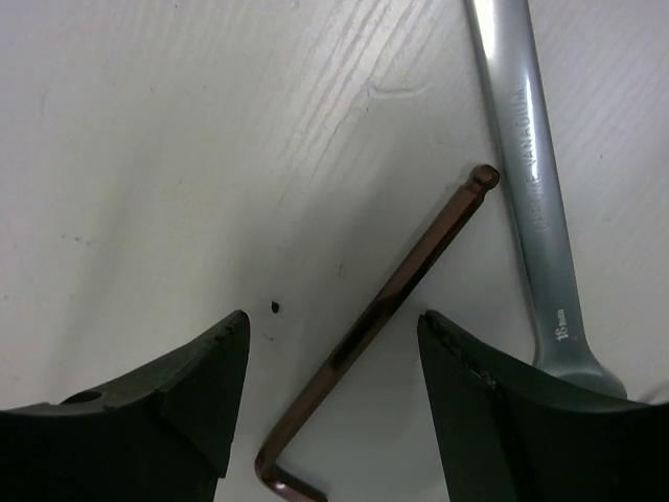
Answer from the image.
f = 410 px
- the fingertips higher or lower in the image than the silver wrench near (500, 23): Lower.
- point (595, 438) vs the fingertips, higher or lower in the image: Lower.
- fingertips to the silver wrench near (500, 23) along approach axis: 43 mm.
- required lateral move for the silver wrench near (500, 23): Right.
